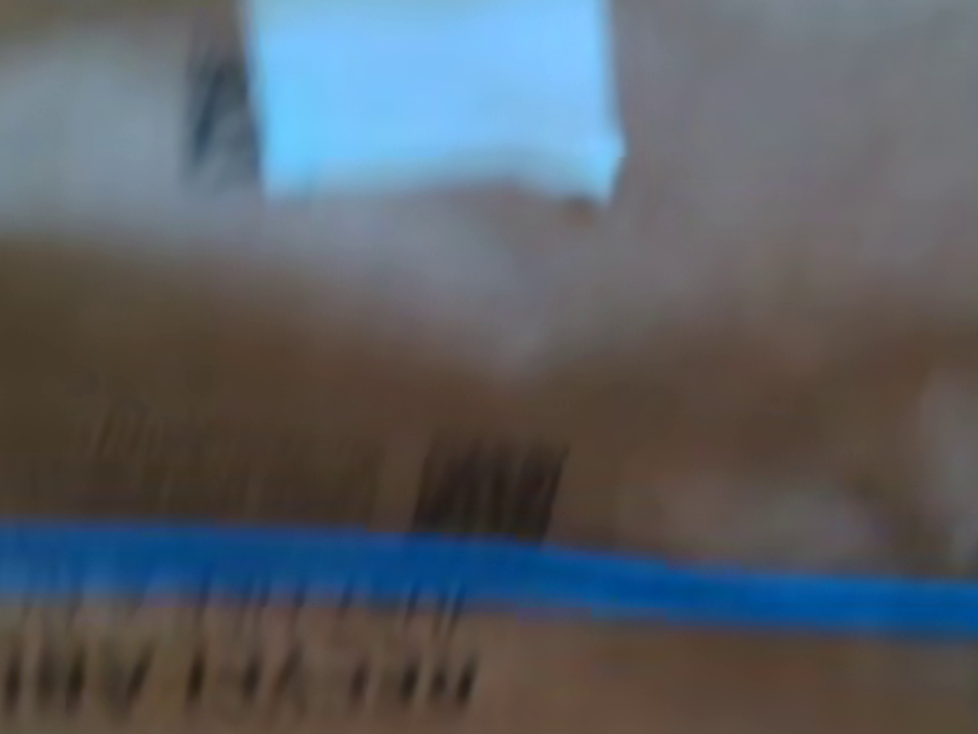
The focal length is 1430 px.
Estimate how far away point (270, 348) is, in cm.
29.6
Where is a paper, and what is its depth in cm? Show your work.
Location: (430, 19)
Edge pixels: (250, 27), (609, 33)
Size in the image = √((609 - 250)² + (33 - 27)²) = 359 px
Actual size ≈ 7.1 cm
Distance = focal length × actual size / size in the image = 1430 × 7.1 / 359 = 28.3 cm
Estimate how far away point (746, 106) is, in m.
0.298
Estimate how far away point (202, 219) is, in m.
0.286
